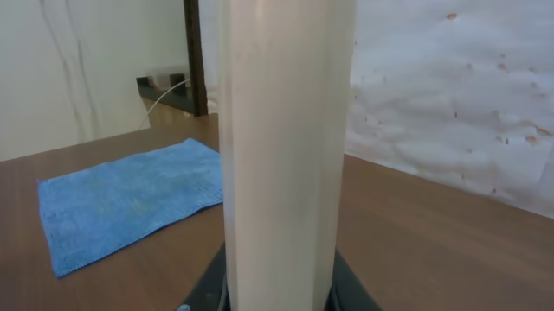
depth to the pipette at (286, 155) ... 5.5 centimeters.
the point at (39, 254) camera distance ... 34.3 centimeters.
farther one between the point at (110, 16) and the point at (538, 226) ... The point at (110, 16).
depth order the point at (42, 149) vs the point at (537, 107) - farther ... The point at (42, 149).
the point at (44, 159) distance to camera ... 62.6 centimeters.
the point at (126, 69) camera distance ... 138.8 centimeters.
